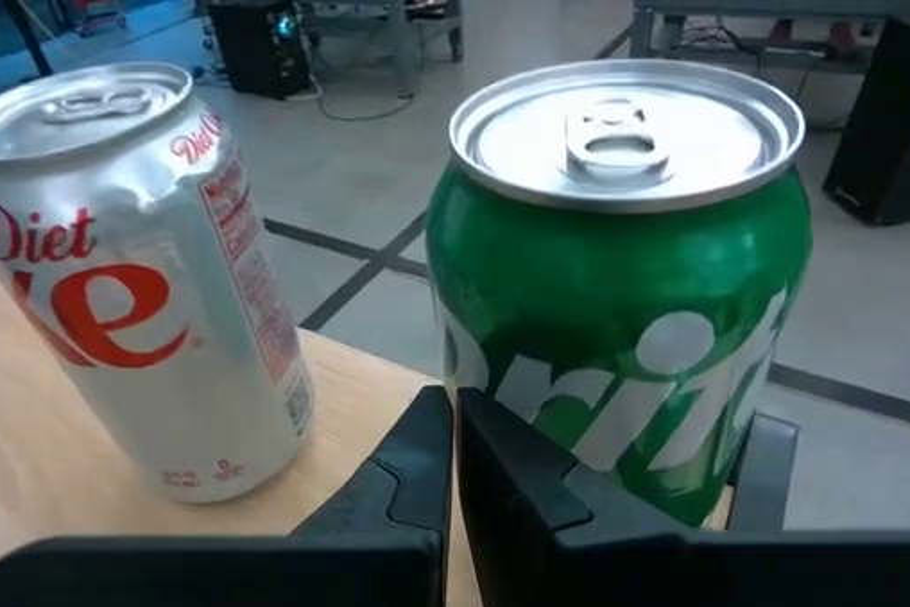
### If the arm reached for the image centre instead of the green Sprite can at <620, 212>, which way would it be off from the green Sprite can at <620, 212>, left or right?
left

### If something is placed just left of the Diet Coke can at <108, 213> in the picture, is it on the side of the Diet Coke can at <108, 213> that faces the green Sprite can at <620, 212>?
no

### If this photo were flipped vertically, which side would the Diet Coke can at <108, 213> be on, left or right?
left

